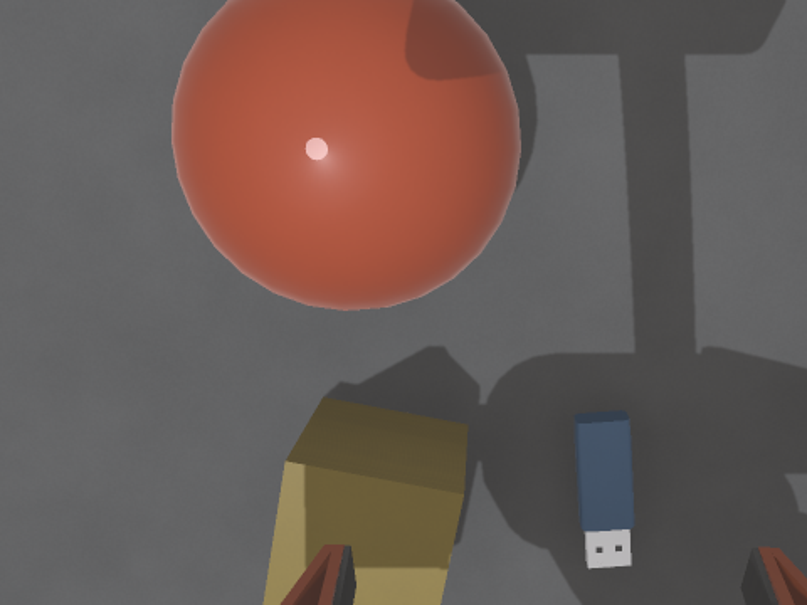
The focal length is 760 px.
How far do the fingertips need to slide left or right to match up with the ball? Roughly is fine.

Left by 3 centimeters

whats the distance to pixel (611,578) from the gripper fingers
Roughly is fine.

10 centimeters

Robot, how far forward along the tool axis is the plug located at (604,486) from your fingertips? Roughly is fine.

6 centimeters

How should I move, left or right, to get my gripper in line with the cube?

Left

Report the distance the ball lies ahead of the fingertips along the gripper's heading. Roughly is fine.

3 centimeters

For the plug located at (604,486), what's the left/right correction for the gripper? Roughly is fine.

Right by 2 centimeters

